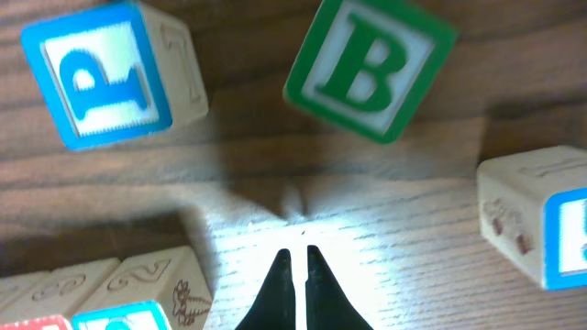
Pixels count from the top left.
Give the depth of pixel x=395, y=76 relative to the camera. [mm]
Roughly 68 millimetres.
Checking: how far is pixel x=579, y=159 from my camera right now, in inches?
3.5 inches, roughly.
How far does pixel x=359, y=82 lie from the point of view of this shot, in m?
Maybe 0.069 metres.
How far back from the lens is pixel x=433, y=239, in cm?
It's roughly 11.3 centimetres from the lens.
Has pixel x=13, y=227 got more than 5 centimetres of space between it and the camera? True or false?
True.
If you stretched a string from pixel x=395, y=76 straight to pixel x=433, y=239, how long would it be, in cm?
7.3 centimetres or so.
